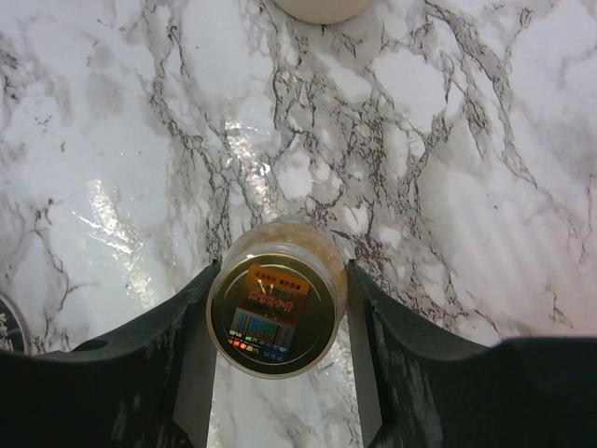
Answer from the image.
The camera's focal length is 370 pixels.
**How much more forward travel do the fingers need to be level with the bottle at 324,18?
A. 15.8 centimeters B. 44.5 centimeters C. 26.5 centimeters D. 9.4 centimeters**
A

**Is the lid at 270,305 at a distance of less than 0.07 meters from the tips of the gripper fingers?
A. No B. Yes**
B

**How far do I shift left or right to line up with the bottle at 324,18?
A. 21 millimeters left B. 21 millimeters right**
B

